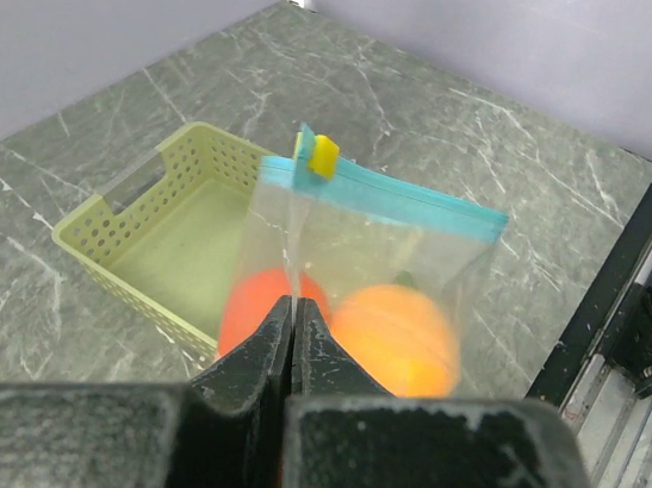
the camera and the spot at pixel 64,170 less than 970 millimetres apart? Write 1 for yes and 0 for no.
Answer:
1
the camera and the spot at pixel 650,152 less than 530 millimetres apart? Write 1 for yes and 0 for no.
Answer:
0
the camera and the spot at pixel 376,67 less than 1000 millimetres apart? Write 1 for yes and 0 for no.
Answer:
1
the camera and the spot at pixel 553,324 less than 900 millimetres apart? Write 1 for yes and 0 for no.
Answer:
1
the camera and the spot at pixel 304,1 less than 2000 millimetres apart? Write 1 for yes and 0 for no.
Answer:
1
